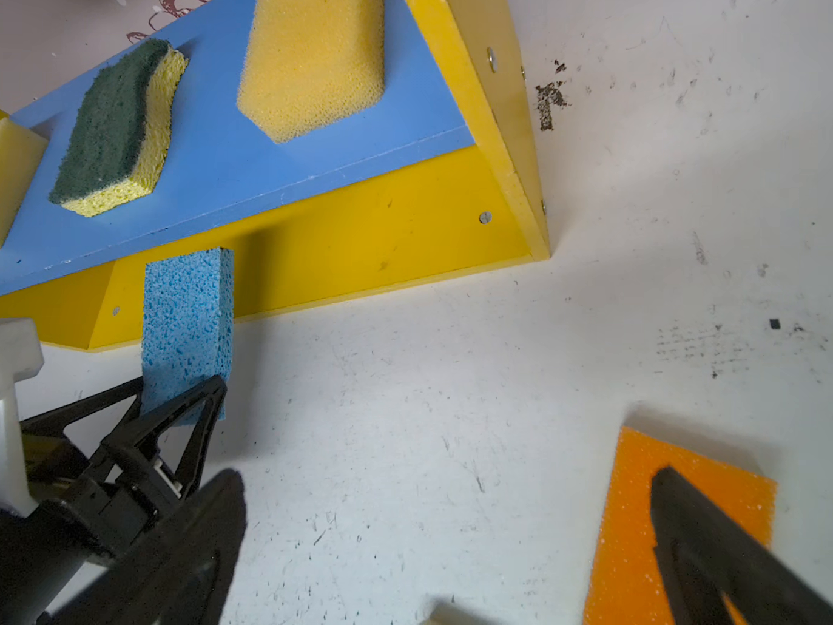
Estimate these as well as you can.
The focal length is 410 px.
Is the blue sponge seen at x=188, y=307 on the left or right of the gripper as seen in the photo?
Left.
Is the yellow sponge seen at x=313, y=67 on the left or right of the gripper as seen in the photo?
Left.
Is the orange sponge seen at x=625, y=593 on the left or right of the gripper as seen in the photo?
Right.
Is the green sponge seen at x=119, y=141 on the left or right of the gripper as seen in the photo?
Left.
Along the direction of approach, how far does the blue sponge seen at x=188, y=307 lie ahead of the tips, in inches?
7.7 in.
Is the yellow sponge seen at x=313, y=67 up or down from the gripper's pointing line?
Up.
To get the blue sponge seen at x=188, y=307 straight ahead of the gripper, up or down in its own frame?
Down.
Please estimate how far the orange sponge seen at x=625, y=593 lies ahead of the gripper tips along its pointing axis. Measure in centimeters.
4.5 cm.
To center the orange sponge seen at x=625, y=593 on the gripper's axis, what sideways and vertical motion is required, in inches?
Right 3.3 in and down 5.2 in.
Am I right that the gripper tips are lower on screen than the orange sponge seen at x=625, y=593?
No.
